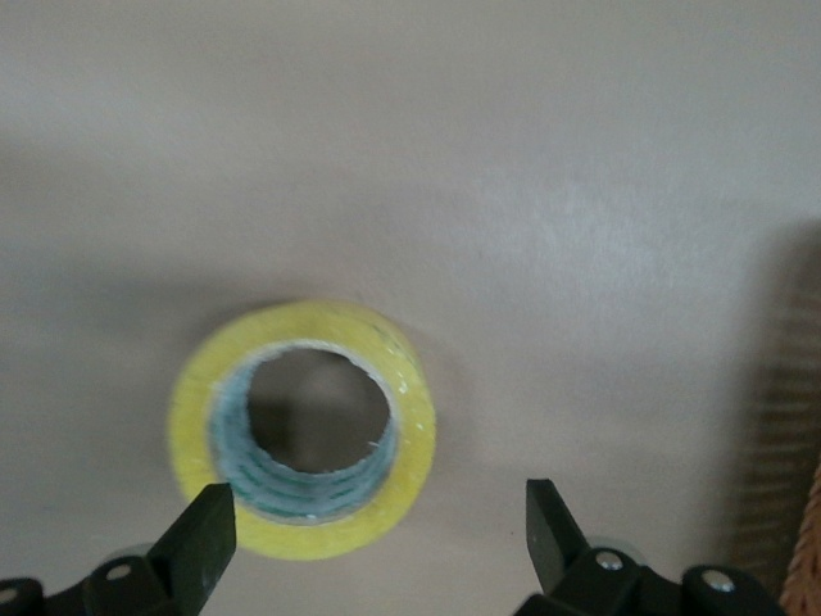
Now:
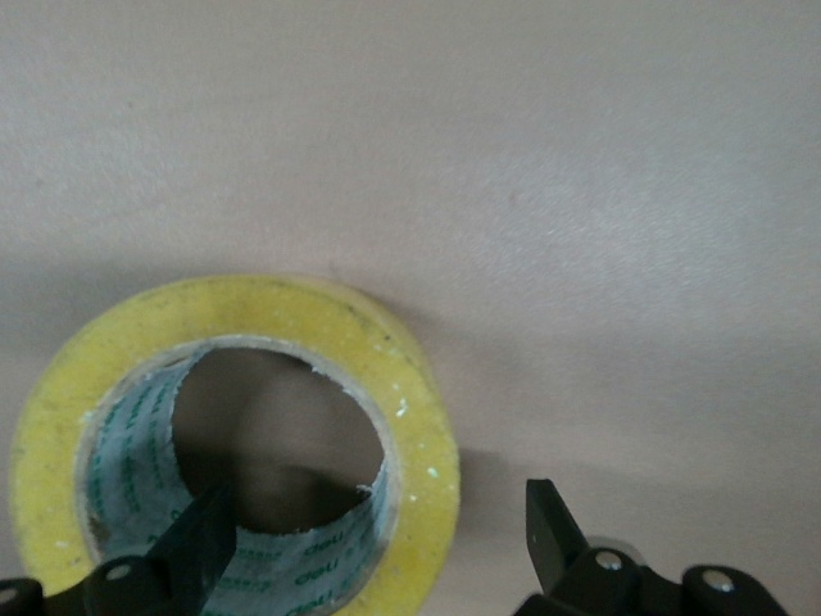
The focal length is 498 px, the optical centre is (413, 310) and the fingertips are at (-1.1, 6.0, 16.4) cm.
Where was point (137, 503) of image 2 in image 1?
[230, 444]
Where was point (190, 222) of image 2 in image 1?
[266, 259]
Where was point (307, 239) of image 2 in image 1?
[342, 275]
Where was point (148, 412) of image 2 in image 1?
[243, 385]
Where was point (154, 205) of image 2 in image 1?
[242, 247]
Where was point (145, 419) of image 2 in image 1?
[240, 389]
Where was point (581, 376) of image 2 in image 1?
[522, 374]
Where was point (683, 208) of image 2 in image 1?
[598, 263]
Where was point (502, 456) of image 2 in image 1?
[466, 420]
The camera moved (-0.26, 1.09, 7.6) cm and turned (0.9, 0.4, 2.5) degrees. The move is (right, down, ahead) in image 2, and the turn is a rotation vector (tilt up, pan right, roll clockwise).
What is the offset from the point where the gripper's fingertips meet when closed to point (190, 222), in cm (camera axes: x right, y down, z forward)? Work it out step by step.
In image 1: (266, 259)
Lens distortion: small
Corrected for the turn = (266, 259) rotated by (-0.9, -0.4, -2.5) degrees = (261, 273)
Shift in x = 261 - 190 = 71 px
Pixels from centre = 261 - 413 = -152 px
Depth = (focal length × move right - pixels from centre × move ahead) / shift = (498 × (-0.26) - (-152) × 7.6) / 71 = (-129.48 - (-1155.2)) / 71 = 1025.72 / 71 = 14.4 cm
Right of the camera = (x - centre x) × depth / focal length = (190 - 413) × 14.4 / 498 = -6.4 cm
Down from the camera = (y - centre y) × depth / focal length = (222 - 310) × 14.4 / 498 = -2.5 cm
Offset = (right, down, depth) - fingertips = (-6.4, -2.5, 14.4) - (-1.1, 6.0, 16.4) = (-5.3, -8.5, -2.0) cm
Between the fingers? no
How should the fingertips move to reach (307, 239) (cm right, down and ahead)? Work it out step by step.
In image 1: (342, 275)
Lens distortion: small
Corrected for the turn = (342, 275) rotated by (-0.9, -0.4, -2.5) degrees = (337, 286)
Shift in y = 286 - 239 = 47 px
Pixels from centre = 286 - 310 = -24 px
Depth = (focal length × move down - pixels from centre × move ahead) / shift = (498 × 1.09 - (-24) × 7.6) / 47 = (542.82 - (-182.4)) / 47 = 725.22 / 47 = 15.4 cm
Right of the camera = (x - centre x) × depth / focal length = (307 - 413) × 15.4 / 498 = -3.3 cm
Down from the camera = (y - centre y) × depth / focal length = (239 - 310) × 15.4 / 498 = -2.2 cm
Offset = (right, down, depth) - fingertips = (-3.3, -2.2, 15.4) - (-1.1, 6.0, 16.4) = (-2.2, -8.2, -1.0) cm
Between the fingers? no
